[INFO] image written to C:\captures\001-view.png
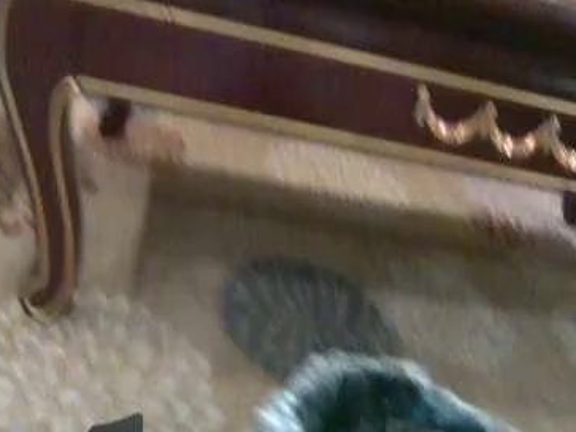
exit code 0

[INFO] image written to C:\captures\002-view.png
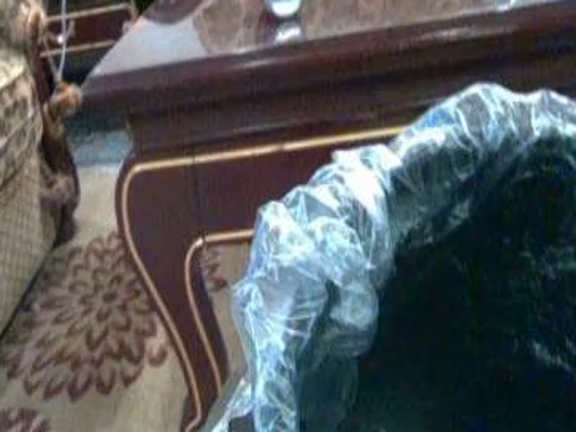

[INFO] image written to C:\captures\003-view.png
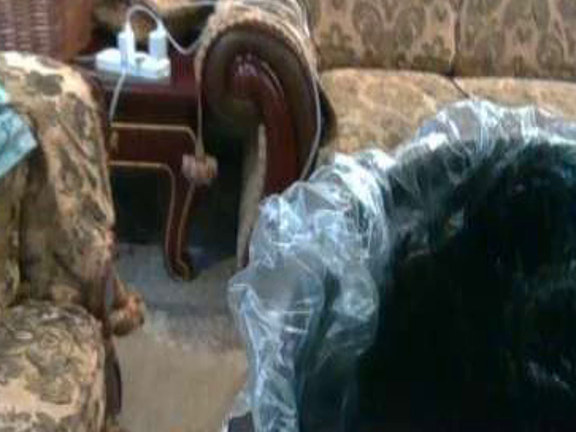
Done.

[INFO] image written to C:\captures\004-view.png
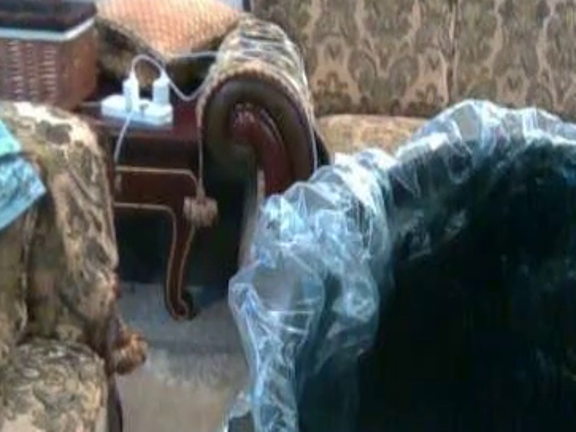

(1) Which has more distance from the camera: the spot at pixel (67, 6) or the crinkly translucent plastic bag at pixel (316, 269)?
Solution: Of the crinkly translucent plastic bag at pixel (316, 269) and the spot at pixel (67, 6), the more distant from the viewpoint is the spot at pixel (67, 6).
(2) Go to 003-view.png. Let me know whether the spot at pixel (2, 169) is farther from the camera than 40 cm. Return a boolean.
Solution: true
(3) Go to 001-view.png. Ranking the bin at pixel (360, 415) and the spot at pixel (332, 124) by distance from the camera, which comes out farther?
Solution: Ranking the bin at pixel (360, 415) and the spot at pixel (332, 124) by depth, the farther comes out as the spot at pixel (332, 124).
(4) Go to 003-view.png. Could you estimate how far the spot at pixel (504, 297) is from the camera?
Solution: The photo places the spot at pixel (504, 297) at a depth of 26.5 cm.
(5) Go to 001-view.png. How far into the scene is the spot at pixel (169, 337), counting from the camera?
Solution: The distance from the camera to the spot at pixel (169, 337) is 90.1 cm.
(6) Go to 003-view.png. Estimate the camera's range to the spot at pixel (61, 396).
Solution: From the lens, the spot at pixel (61, 396) is about 69.5 cm away.
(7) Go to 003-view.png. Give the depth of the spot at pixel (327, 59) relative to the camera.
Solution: The photo places the spot at pixel (327, 59) at a depth of 189.6 cm.
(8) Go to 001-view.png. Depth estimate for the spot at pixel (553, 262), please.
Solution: Along the camera's viewing axis, the spot at pixel (553, 262) is 154.3 cm out.
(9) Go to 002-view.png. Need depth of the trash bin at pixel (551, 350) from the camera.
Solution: The camera is separated from the trash bin at pixel (551, 350) by 25.9 cm.
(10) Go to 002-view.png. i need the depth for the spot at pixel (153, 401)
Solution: The estimated depth of the spot at pixel (153, 401) from the camera is 99.8 cm.
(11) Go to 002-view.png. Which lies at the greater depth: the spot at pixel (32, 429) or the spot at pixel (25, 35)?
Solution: Seen from the camera, of the spot at pixel (32, 429) and the spot at pixel (25, 35) the further one is the spot at pixel (25, 35).
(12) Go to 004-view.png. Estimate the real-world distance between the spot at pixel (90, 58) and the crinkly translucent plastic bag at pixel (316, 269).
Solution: From the spot at pixel (90, 58) to the crinkly translucent plastic bag at pixel (316, 269) it is 163.5 cm.
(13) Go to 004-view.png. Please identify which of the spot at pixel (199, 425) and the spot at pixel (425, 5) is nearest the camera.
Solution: In the comparison between the spot at pixel (199, 425) and the spot at pixel (425, 5), the closer to the camera is the spot at pixel (199, 425).
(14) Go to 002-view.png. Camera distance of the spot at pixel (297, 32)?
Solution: From where the picture was taken, the spot at pixel (297, 32) is about 68.2 cm away.
